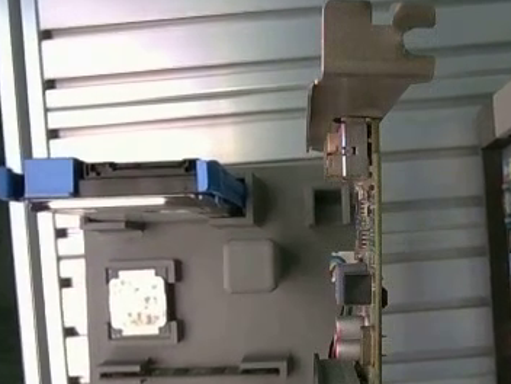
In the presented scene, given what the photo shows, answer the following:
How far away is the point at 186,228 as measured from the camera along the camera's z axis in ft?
1.50

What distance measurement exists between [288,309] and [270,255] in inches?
5.82

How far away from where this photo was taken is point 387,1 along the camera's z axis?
1.515ft

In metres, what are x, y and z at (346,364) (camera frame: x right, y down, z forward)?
(0.025, 0.047, 0.150)

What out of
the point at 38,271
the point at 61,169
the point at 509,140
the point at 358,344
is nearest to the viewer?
the point at 358,344

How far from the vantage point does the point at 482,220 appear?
43.3 cm

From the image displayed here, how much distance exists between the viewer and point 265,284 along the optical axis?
0.31 metres

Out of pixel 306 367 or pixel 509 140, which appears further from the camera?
pixel 306 367

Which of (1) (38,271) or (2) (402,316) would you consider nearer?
(2) (402,316)

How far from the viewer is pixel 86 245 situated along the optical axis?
46.8 cm

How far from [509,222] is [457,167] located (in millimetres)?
60

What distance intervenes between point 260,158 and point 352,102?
32.9 centimetres

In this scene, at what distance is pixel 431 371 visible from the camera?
428 millimetres

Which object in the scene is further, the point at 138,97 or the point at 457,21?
the point at 138,97

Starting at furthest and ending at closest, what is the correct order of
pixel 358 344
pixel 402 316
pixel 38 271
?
pixel 38 271 → pixel 402 316 → pixel 358 344

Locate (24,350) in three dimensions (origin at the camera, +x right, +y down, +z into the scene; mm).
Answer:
(-187, 128, 473)

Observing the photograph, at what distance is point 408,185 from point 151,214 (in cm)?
19.9

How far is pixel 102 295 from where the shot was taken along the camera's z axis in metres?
0.46

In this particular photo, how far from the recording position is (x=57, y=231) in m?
0.48

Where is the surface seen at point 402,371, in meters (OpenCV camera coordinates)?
(0.116, 0.142, 0.431)

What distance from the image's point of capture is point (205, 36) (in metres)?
0.48

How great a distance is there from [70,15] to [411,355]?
38.8 cm

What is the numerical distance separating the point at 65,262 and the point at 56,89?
14.1 cm
